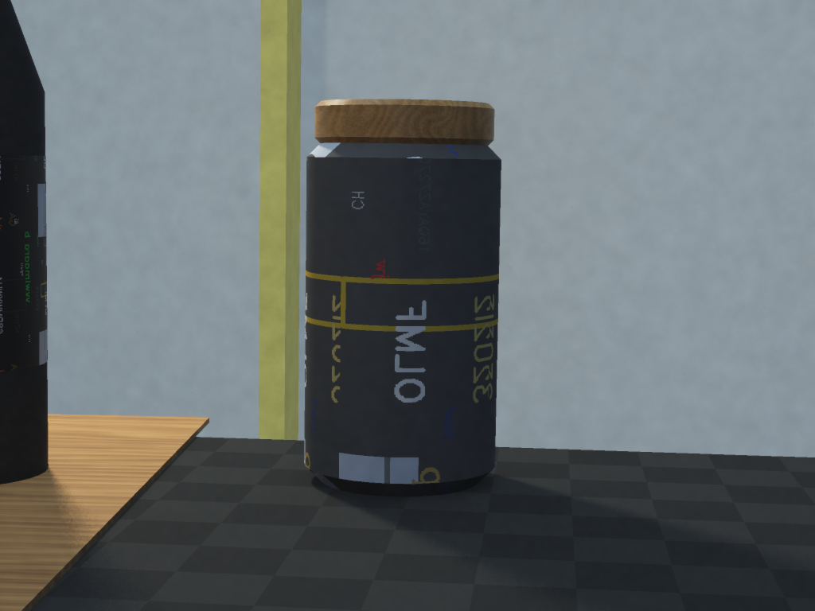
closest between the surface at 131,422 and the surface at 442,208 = the surface at 442,208
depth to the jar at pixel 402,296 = 0.498 metres
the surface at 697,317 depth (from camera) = 3.552 metres
